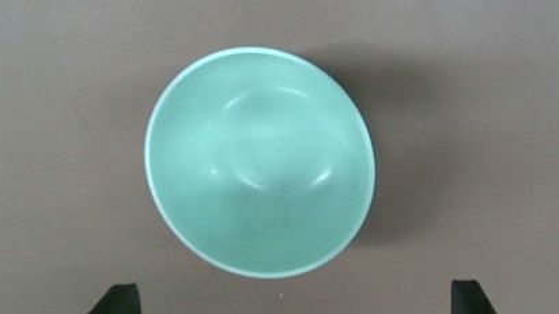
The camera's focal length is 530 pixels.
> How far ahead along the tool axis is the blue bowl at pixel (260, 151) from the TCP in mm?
About 183 millimetres.
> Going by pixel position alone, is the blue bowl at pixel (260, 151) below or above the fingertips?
Above.
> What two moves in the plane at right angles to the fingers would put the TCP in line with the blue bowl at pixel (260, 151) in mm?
34 millimetres to the left, 5 millimetres up.
